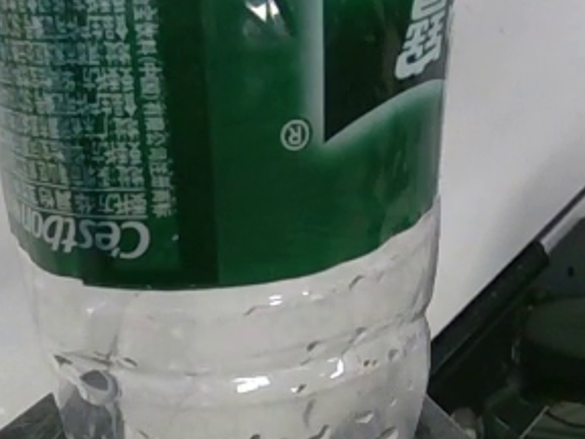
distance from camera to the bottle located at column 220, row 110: 9 centimetres
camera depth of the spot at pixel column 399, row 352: 11 centimetres
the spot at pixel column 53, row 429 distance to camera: 11 centimetres
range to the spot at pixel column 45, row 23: 8 centimetres
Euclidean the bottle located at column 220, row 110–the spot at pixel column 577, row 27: 54 centimetres
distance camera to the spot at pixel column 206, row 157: 9 centimetres
